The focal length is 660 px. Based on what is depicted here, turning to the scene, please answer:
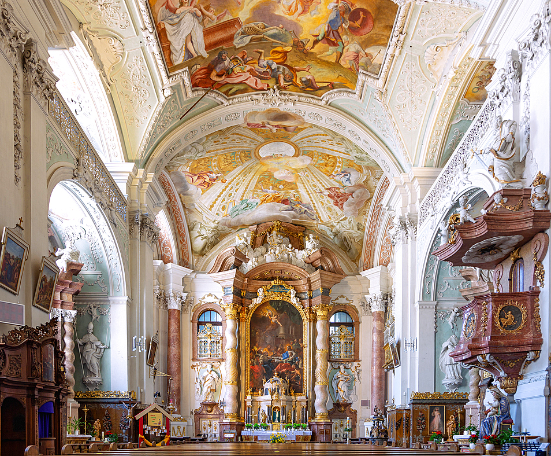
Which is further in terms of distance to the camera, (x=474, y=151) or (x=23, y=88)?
(x=474, y=151)

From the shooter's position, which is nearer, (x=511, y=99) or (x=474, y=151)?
(x=511, y=99)

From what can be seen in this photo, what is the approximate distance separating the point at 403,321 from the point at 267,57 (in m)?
8.07

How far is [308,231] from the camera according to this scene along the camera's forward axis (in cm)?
2767

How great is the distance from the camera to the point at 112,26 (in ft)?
48.2

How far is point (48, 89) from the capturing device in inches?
434

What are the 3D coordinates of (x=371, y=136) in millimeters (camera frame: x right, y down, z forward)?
(2793, -2658, 19216)

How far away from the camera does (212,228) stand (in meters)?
26.8

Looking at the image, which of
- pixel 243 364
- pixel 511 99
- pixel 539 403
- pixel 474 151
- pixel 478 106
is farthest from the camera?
pixel 243 364

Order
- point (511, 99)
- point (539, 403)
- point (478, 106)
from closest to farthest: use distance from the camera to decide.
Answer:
1. point (539, 403)
2. point (511, 99)
3. point (478, 106)

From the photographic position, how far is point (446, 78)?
15943mm

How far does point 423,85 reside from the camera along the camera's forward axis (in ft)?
54.9

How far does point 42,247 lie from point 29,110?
2134 mm

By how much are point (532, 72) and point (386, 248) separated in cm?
1596

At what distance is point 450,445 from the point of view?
11897 millimetres

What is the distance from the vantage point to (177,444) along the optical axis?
19.8 metres

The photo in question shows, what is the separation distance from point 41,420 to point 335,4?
35.7 ft

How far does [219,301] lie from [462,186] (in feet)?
47.8

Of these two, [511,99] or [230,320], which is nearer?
[511,99]

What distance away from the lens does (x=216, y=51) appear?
17098 mm

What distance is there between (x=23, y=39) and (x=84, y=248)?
7594 mm

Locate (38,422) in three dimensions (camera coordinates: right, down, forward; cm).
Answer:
(-337, 276, 937)

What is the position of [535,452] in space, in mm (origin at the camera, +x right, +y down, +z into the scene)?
(3181, 2743, 8061)
